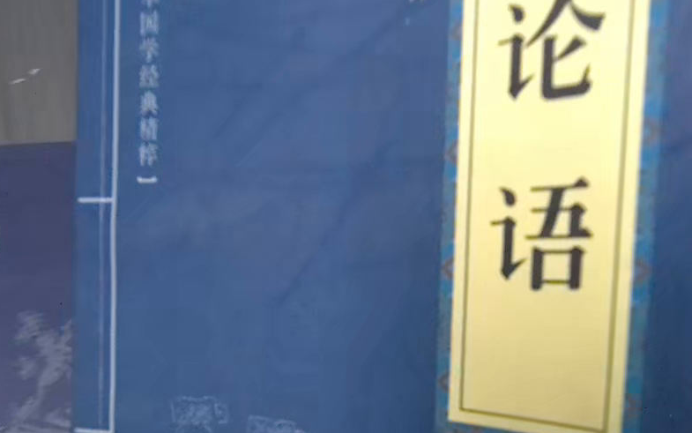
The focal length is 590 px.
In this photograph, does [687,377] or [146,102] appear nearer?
[687,377]

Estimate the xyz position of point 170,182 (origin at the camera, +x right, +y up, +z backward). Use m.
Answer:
(-0.038, 0.006, -0.135)

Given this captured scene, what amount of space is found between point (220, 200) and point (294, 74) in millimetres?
29

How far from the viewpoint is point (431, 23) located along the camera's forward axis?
0.115 m

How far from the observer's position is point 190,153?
13.4 centimetres

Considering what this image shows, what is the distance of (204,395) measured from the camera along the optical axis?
0.408 ft

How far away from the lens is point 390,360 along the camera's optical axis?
0.358 feet

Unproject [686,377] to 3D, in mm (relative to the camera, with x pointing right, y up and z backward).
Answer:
(48, -22, -80)

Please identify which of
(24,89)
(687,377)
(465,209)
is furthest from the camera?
(24,89)

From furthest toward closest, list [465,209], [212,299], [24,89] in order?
[24,89] → [212,299] → [465,209]

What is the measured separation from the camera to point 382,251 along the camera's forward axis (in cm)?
11.4

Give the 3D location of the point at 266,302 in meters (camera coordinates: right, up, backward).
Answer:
(-0.017, -0.017, -0.122)

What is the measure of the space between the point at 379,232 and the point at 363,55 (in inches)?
1.25

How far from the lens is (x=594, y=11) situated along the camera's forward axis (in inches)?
3.90

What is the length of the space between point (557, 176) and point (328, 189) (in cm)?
4.4

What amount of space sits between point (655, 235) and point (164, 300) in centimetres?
9.8

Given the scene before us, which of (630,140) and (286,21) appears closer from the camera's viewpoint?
(630,140)

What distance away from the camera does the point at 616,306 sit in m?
0.089

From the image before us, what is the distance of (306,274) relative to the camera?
12.0cm

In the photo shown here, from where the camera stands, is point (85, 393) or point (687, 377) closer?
point (687, 377)

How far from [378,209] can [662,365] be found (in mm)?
56

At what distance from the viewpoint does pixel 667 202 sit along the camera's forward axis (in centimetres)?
8.7

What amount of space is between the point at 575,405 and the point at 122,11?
0.123 metres
